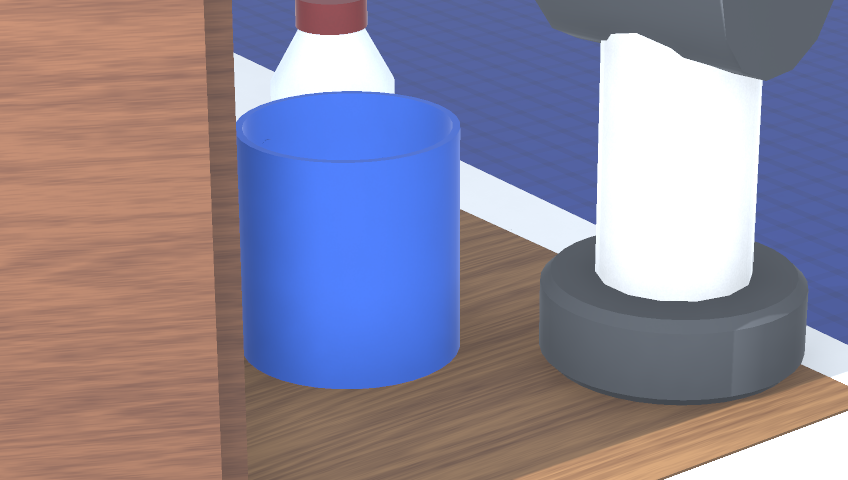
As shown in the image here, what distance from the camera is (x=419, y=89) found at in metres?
3.317

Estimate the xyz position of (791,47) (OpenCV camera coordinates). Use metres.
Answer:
(0.135, -0.071, 0.862)

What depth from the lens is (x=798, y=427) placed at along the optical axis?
0.868m

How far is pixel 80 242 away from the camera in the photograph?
716 mm

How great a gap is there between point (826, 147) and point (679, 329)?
2253 mm

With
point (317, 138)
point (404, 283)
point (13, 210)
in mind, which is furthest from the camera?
point (317, 138)

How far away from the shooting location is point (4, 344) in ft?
2.374

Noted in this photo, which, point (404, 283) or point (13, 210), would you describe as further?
point (404, 283)

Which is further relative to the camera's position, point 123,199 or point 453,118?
point 453,118

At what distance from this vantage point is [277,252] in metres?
0.889

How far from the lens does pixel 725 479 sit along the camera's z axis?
0.831 meters

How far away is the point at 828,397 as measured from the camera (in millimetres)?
892

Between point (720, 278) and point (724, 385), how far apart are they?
0.041 meters

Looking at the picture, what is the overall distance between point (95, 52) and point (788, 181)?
7.636ft

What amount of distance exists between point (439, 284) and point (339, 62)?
0.382 ft

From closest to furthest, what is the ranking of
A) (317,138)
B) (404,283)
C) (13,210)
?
(13,210) < (404,283) < (317,138)

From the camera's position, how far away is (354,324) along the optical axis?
89.0 cm

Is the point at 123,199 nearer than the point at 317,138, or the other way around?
the point at 123,199

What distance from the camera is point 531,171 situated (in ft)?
9.821

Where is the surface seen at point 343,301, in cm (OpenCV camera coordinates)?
(-3.0, 2.3, 88.7)

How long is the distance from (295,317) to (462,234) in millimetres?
175

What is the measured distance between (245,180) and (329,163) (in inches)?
1.69

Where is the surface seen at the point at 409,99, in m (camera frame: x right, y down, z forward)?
(-0.006, -0.056, 0.938)
